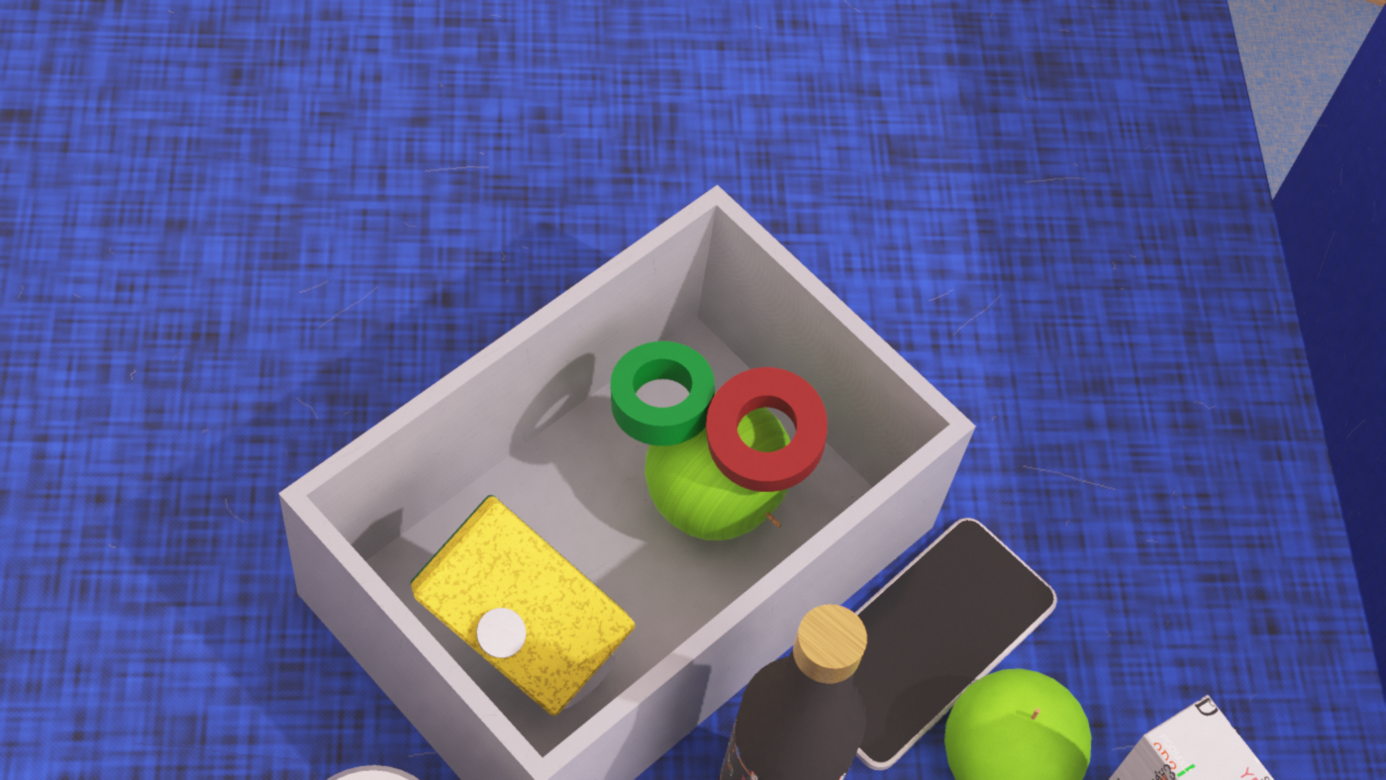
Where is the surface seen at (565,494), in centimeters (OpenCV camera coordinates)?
(-7.2, 5.9, 116.0)

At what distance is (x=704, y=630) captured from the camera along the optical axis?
99.8 centimetres

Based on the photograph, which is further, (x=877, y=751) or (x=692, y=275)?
(x=692, y=275)

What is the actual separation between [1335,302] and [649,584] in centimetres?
65.6

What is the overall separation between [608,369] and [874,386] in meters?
0.167

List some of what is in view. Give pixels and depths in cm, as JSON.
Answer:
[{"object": "coin", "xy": [501, 633], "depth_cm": 102.5}, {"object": "sponge", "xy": [531, 589], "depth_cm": 103.1}]

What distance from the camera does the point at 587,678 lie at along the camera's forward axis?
104.2cm

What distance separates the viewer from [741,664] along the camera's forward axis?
1.072 metres

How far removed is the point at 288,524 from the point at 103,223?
0.295 metres

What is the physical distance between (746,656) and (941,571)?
0.473 feet

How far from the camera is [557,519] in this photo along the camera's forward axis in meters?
1.152

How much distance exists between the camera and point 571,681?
1.040 meters

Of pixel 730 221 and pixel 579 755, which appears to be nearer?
pixel 579 755

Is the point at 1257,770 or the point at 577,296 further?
the point at 577,296

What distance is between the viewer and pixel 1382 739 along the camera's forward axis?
113.2 cm

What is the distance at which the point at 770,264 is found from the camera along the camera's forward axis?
44.08 inches

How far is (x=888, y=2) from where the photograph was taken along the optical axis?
1.372 m

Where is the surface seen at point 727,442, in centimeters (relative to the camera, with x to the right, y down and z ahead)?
(1.8, 2.8, 107.1)
